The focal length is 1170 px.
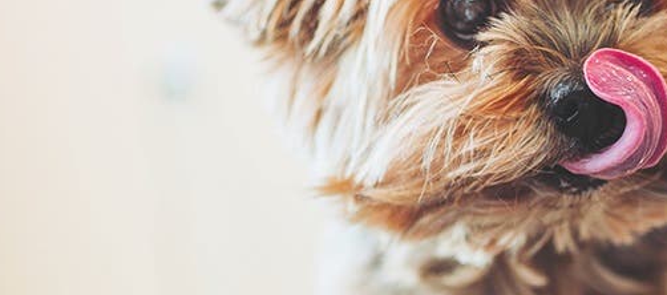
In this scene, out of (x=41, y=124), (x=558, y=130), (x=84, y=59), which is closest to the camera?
(x=558, y=130)

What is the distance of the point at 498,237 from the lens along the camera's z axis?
0.36m

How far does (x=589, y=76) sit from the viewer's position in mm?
309

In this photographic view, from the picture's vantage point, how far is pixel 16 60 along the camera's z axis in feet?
5.52

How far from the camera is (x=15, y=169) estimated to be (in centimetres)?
183

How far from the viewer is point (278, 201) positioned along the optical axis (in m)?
0.80

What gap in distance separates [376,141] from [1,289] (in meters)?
1.81

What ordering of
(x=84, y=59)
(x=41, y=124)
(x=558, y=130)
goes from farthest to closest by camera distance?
1. (x=41, y=124)
2. (x=84, y=59)
3. (x=558, y=130)

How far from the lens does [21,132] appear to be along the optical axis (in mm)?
1786

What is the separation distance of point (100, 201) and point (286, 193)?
97 cm

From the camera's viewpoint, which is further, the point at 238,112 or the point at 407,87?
the point at 238,112

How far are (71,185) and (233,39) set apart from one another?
114 cm

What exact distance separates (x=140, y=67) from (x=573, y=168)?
3.24 ft

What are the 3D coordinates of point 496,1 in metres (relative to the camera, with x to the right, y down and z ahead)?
(0.05, -0.04, 0.33)

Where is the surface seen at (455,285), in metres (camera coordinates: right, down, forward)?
(0.04, 0.05, 0.42)

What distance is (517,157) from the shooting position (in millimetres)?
318

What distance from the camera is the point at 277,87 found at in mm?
400

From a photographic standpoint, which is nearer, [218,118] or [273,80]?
[273,80]

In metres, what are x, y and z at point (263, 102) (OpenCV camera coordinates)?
(-0.03, -0.02, 0.45)

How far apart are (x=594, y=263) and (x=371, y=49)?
0.11m

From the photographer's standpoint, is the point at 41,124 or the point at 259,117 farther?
the point at 41,124

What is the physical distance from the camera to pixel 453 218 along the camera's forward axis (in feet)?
1.13

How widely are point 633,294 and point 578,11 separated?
128 millimetres
